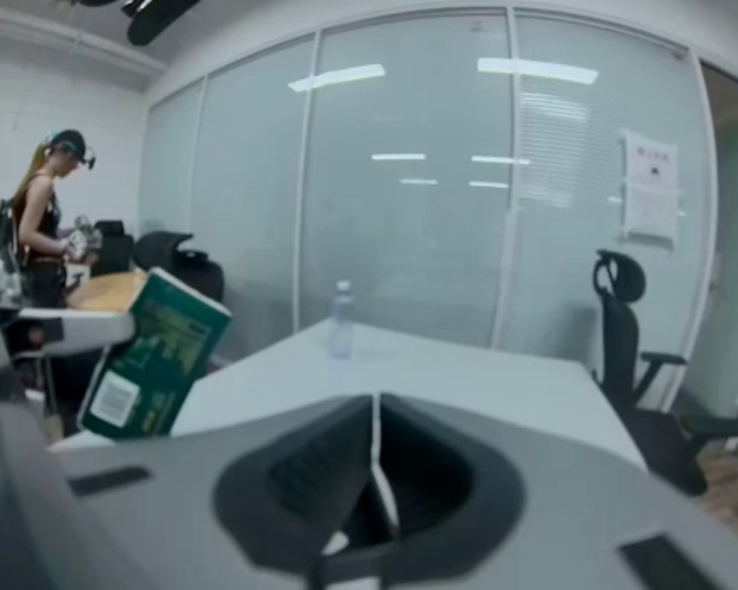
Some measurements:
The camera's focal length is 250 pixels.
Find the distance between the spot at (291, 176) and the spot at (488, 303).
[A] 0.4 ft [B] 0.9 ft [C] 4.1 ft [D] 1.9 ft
[C]
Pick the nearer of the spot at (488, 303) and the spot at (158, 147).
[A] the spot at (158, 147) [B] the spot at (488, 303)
[B]
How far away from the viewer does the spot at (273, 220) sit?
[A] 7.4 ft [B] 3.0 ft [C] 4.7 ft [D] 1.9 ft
[C]
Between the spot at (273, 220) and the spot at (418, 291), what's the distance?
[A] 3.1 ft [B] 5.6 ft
[A]
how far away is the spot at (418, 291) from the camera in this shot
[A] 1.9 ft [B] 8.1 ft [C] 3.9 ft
[C]
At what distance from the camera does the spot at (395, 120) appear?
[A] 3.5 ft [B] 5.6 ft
[A]
